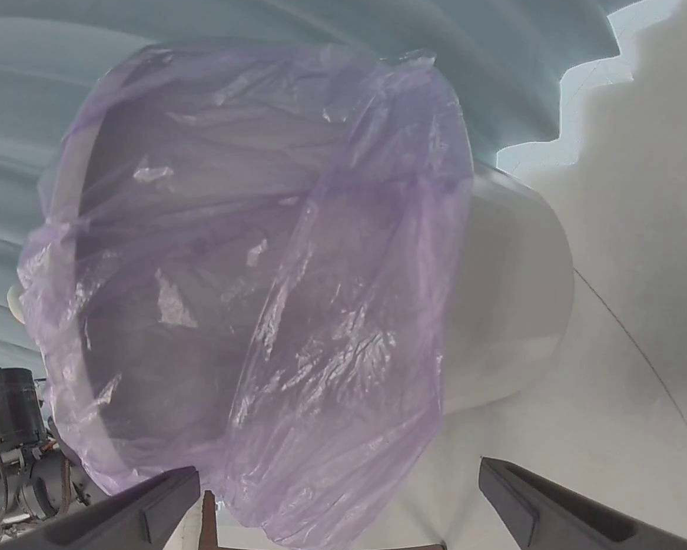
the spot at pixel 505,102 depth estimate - 43.9 centimetres.
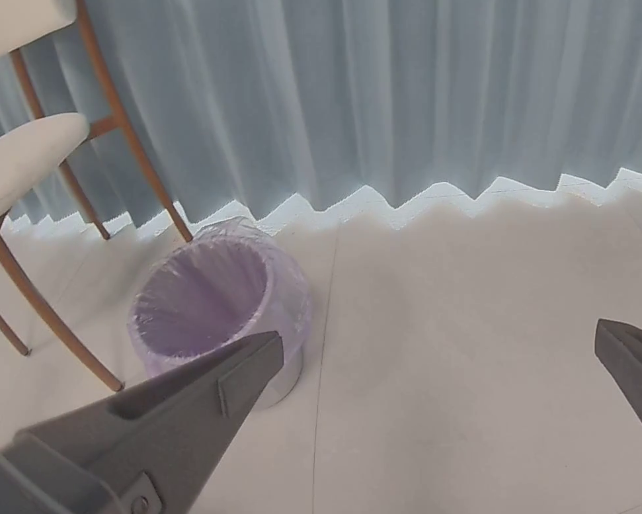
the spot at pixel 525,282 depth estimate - 62.5 centimetres.
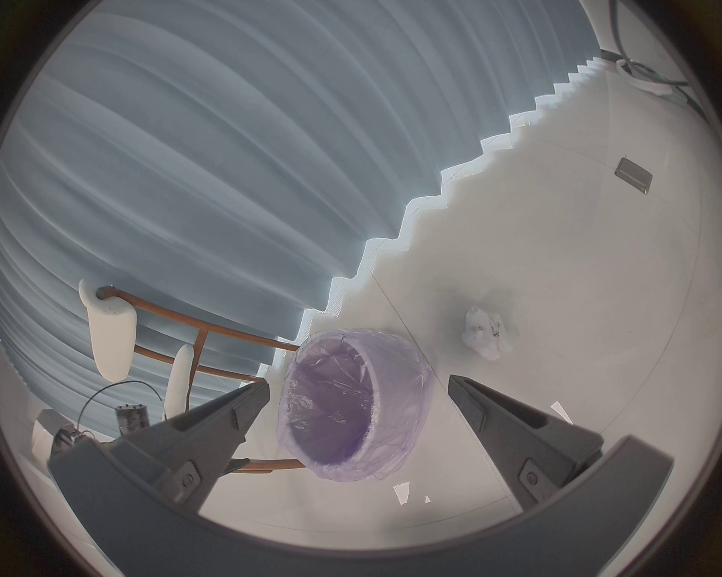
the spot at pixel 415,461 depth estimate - 33.9 centimetres.
